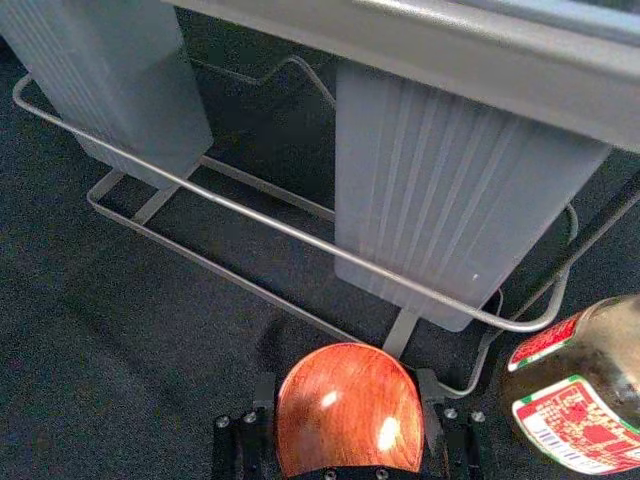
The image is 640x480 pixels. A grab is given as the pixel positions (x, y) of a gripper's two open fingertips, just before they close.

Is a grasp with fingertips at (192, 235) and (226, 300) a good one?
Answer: No

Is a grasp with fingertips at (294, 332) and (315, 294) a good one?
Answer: No

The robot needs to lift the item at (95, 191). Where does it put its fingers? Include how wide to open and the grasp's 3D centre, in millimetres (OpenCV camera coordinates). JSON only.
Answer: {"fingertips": [[176, 276], [212, 242]], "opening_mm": 28, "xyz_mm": [-71, 10, 225]}

